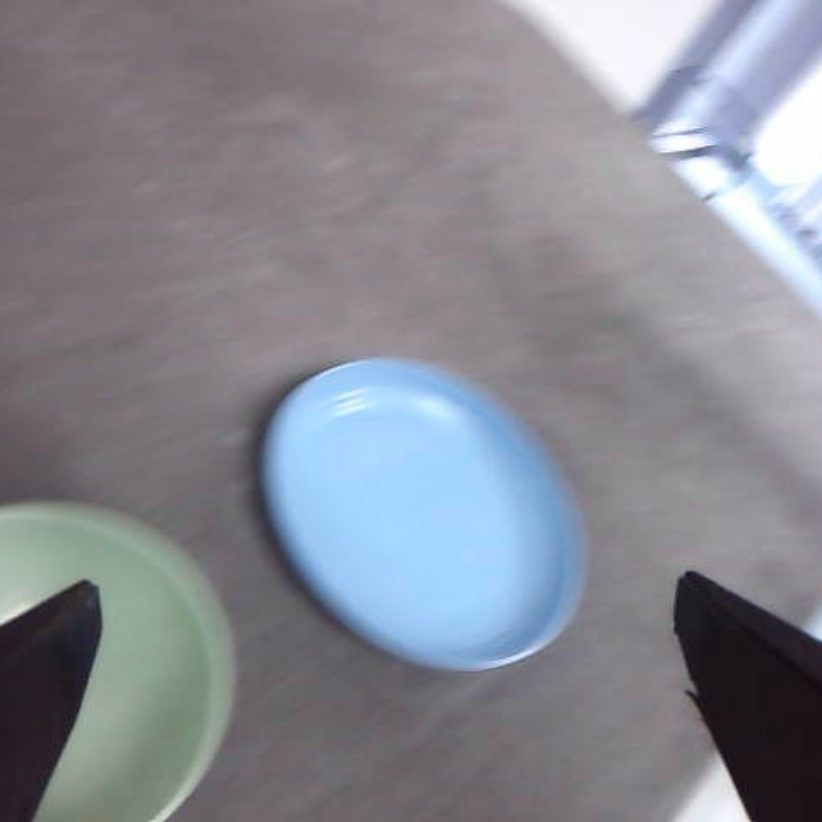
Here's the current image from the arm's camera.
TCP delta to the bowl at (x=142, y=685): left: 0.111 metres / down: 0.163 metres / forward: 0.176 metres
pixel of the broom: no broom in view
